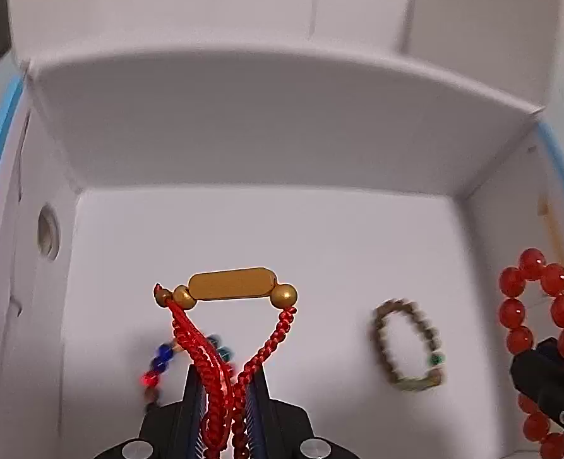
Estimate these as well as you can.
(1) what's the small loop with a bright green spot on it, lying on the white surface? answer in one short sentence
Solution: it looks like a beaded bracelet in brownish tones.
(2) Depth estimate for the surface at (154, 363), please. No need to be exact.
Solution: It's roughly 0.21 metres from the lens.
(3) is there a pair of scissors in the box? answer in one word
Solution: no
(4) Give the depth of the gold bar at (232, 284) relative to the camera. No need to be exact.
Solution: The depth is 0.12 metres.
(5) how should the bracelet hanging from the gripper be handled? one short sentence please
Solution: hold it gently and lift it slowly so the cord doesn't snag or slip.
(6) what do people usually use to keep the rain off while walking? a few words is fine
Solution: an umbrella or raincoat
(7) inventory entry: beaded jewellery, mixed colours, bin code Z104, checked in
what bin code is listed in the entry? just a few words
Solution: bin code Z104
